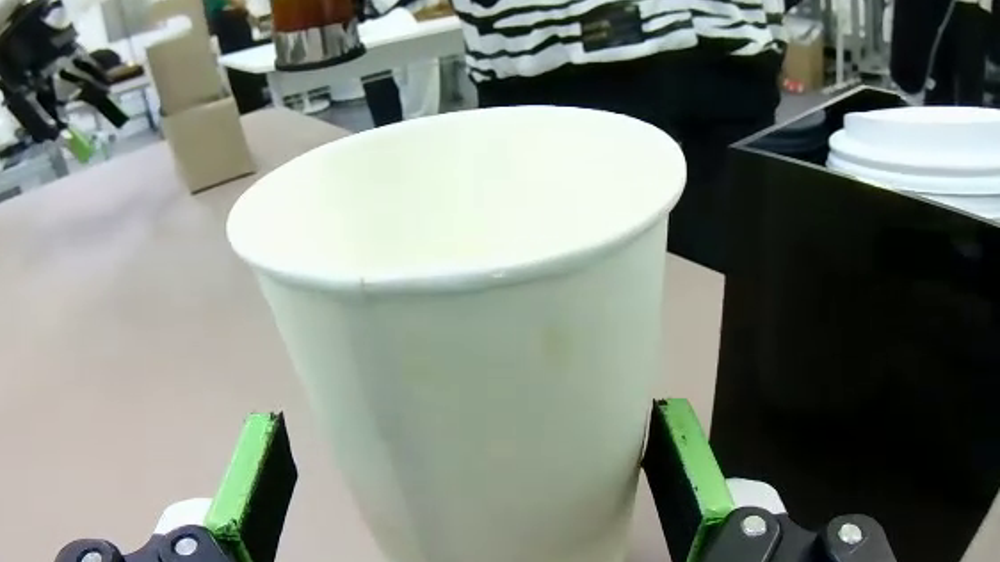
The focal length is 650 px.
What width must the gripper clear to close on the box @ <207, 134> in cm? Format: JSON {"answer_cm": 8.2}
